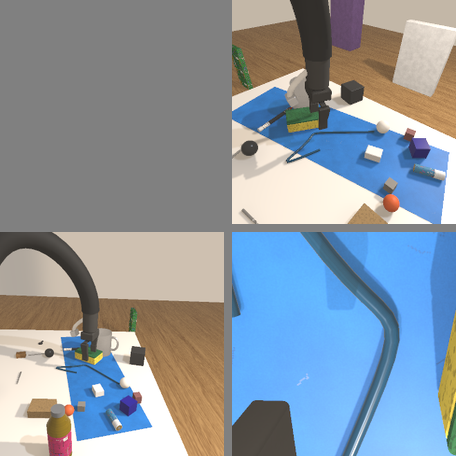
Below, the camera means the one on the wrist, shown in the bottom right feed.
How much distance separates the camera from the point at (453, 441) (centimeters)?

10.2 centimeters.

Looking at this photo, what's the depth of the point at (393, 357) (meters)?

0.129 meters.

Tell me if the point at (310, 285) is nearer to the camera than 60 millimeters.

nope

